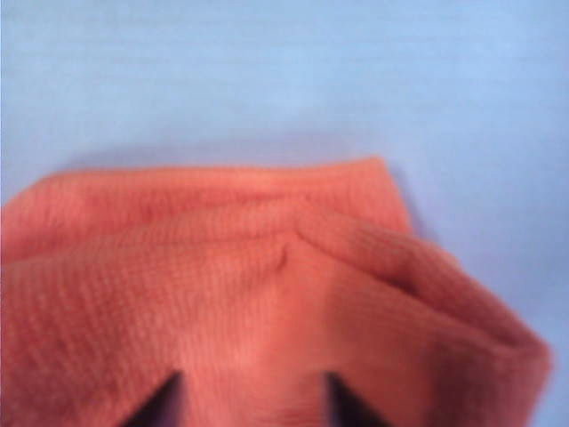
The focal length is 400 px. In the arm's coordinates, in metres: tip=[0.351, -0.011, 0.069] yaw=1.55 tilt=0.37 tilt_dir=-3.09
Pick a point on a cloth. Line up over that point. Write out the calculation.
Cloth: at (252, 280)
Where the gripper would land: (265, 319)
Gap right in the image ≈ -0.004 m
Gap up in the image ≈ 0.014 m
Image right, in the arm's axes = (cos(yaw), sin(yaw)) = (cos(1.55), sin(1.55)) = (0.021, 1.000)
Image up, in the arm's axes = (-sin(yaw), cos(yaw)) = (-1.000, 0.021)
Move = gap right × image right + gap up × image up = -0.004 × (0.021, 1.000) + 0.014 × (-1.000, 0.021) = (-0.014, -0.004) m
Goal = tip + move = (0.351, -0.011) + (-0.014, -0.004) = (0.337, -0.015) m
Length of the move = √((-0.014)² + (-0.004)²) = 0.015 m
Lined up before the move (within 0.02 m)? 0.015 < 0.02, so yes
